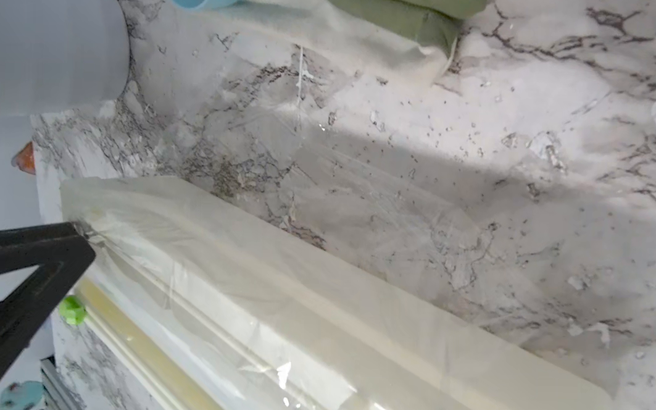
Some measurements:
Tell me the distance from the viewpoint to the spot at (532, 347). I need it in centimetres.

Approximately 16.7 centimetres.

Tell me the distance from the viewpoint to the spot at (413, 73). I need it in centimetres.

Approximately 17.7 centimetres.

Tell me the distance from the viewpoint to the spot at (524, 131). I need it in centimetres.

Approximately 15.9 centimetres.

